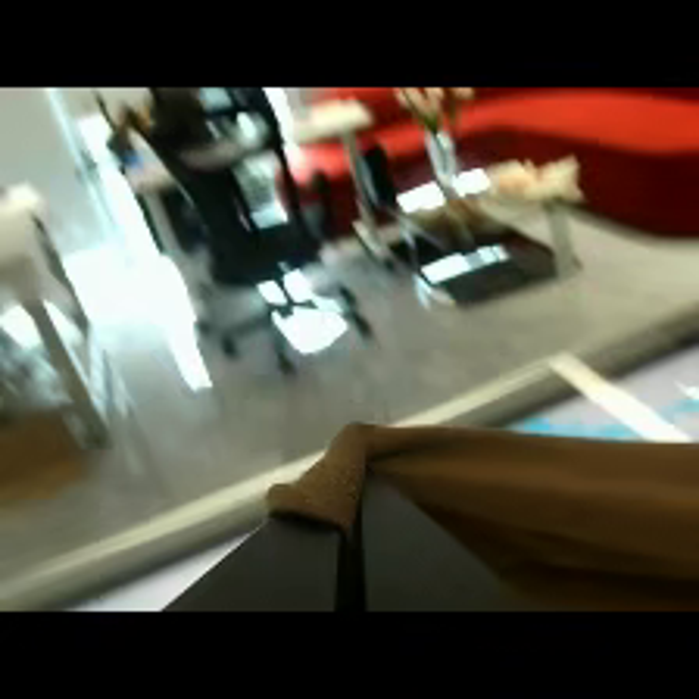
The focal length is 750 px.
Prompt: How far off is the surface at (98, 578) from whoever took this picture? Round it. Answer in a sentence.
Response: Relative to the camera, the surface at (98, 578) sits at a depth of 43 in.

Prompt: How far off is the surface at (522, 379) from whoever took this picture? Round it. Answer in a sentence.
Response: Relative to the camera, the surface at (522, 379) sits at a depth of 49 in.

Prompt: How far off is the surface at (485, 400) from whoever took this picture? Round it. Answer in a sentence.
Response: Relative to the camera, the surface at (485, 400) sits at a depth of 48 in.

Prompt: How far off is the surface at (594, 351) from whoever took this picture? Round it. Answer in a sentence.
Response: Relative to the camera, the surface at (594, 351) sits at a depth of 50 in.

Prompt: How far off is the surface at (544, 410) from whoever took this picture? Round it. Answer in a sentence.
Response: Relative to the camera, the surface at (544, 410) sits at a depth of 46 in.

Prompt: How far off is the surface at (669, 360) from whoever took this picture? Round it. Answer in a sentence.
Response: Relative to the camera, the surface at (669, 360) sits at a depth of 47 in.

